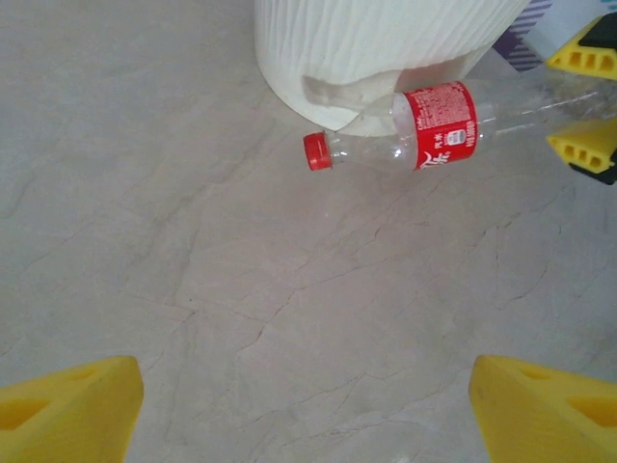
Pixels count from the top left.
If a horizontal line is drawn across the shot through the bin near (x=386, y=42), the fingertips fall below it.
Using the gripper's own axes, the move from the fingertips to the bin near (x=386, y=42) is 60 mm to the right, 76 mm up and 238 mm forward.
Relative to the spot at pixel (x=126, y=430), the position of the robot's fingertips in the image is higher.
